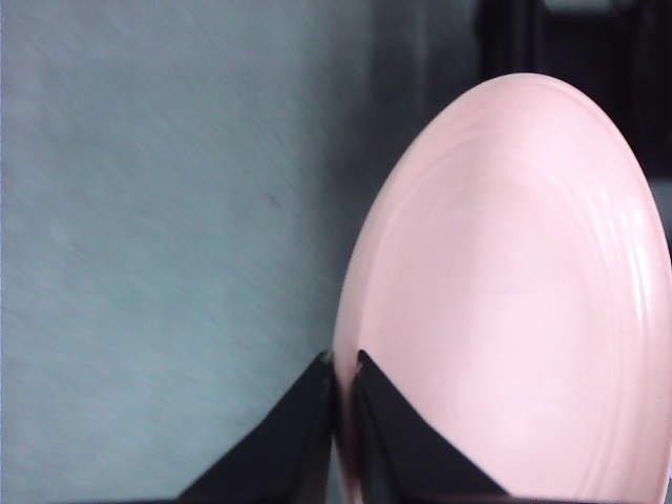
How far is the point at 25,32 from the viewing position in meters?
0.333

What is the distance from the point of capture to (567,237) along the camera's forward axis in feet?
0.633

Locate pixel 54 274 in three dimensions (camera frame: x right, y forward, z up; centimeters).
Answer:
(-19.5, 32.3, -1.5)

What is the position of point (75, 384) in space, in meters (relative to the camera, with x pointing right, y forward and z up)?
(-0.179, 0.319, -0.088)

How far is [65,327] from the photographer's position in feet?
1.053

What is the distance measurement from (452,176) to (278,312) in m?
0.191

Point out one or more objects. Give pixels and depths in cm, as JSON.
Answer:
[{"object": "pink plate", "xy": [516, 293], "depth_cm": 17.7}]

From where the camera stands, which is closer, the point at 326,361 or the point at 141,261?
the point at 326,361

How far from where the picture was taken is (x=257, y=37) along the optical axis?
33.3 centimetres

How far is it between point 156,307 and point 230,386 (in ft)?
0.240

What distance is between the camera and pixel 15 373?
0.319 m

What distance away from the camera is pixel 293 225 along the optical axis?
32.5 centimetres

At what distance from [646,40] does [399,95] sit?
16.0 cm

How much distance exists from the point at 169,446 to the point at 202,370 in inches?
2.11

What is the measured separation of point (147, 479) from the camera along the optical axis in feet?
1.032

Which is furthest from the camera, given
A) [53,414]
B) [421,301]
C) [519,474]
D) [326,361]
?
[53,414]

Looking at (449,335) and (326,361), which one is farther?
(449,335)

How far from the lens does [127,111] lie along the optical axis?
33.0 cm
